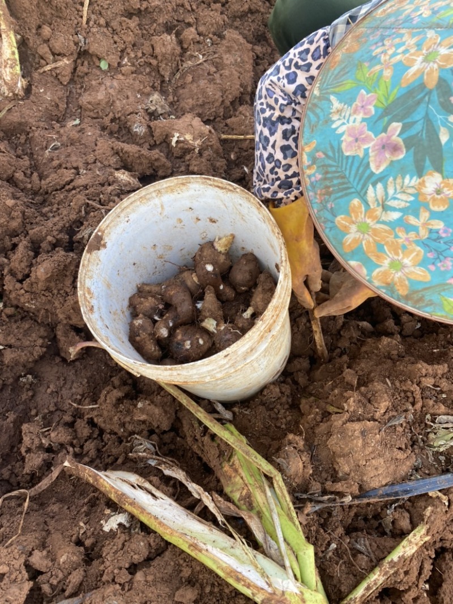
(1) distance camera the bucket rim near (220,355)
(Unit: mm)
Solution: 684 mm
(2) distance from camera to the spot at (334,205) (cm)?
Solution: 59.2 cm
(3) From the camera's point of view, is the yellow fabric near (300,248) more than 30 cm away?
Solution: Yes
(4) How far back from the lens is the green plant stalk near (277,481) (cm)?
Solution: 75.6 cm
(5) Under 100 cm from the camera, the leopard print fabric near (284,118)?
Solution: Yes
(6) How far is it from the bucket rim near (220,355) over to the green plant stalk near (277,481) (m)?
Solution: 0.213 m
